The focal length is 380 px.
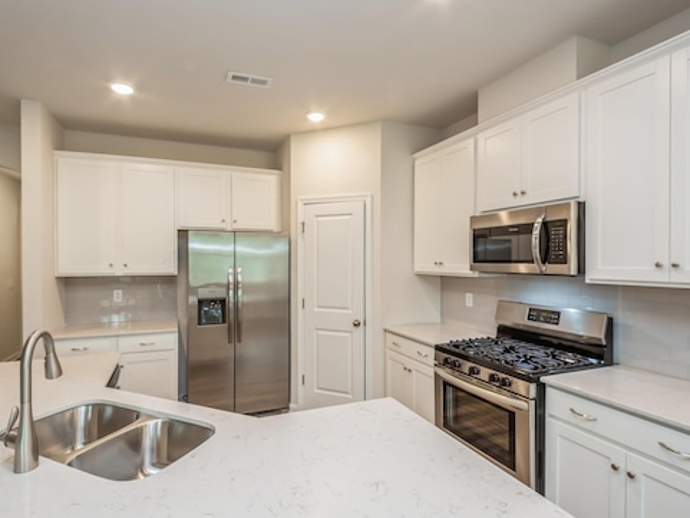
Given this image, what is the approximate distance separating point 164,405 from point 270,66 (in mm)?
2092

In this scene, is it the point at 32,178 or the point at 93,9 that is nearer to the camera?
the point at 93,9

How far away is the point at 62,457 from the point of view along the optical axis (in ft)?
4.64

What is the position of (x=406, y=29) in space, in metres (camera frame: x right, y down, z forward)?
(0.32, -1.24, 2.13)

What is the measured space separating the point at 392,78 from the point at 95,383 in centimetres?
256

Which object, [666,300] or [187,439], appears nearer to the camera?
[187,439]

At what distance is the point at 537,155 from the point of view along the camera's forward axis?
236 cm

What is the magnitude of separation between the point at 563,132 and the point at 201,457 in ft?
7.72

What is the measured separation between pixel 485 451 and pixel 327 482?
1.60 meters

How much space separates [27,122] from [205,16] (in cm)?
195

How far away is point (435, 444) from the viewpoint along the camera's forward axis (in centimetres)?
127

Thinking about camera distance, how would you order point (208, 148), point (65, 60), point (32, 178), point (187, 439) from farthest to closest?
point (208, 148) > point (32, 178) > point (65, 60) > point (187, 439)

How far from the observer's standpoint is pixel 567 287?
250 cm

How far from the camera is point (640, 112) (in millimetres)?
1883

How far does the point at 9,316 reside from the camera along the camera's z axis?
510 centimetres

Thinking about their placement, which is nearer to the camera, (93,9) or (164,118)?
(93,9)

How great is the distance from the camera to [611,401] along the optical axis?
1653 millimetres

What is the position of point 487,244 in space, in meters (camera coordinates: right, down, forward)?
(0.95, -0.09, 2.67)

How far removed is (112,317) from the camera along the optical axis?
356 cm

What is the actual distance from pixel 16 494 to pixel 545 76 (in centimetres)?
307

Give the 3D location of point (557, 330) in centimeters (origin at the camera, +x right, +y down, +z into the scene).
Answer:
(130, 45, 245)

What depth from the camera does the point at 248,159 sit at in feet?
14.0

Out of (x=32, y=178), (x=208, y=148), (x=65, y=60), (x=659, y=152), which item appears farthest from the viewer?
(x=208, y=148)
